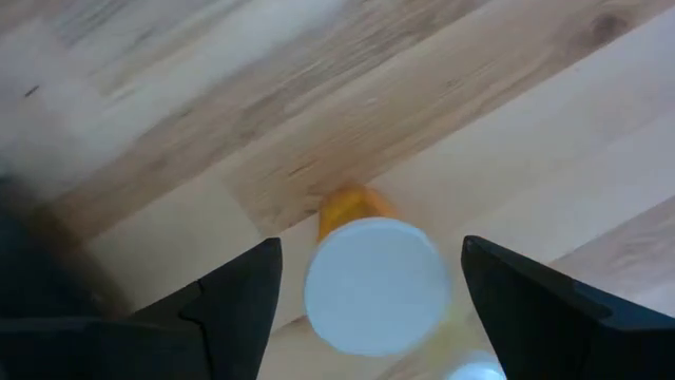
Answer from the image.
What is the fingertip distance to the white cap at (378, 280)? I estimate 9 millimetres.
